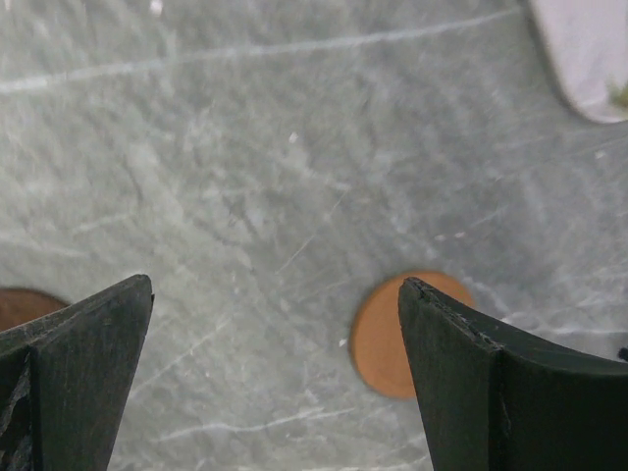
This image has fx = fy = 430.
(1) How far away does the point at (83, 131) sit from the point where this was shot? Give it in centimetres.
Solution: 21.4 cm
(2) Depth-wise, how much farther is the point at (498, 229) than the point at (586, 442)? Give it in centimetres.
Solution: 23.5 cm
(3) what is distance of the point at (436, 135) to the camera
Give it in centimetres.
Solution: 26.8 cm
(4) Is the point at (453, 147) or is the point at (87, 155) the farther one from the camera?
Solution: the point at (453, 147)
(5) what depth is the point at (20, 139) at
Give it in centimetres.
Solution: 20.7 cm
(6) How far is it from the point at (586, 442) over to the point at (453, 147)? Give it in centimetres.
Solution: 23.4 cm
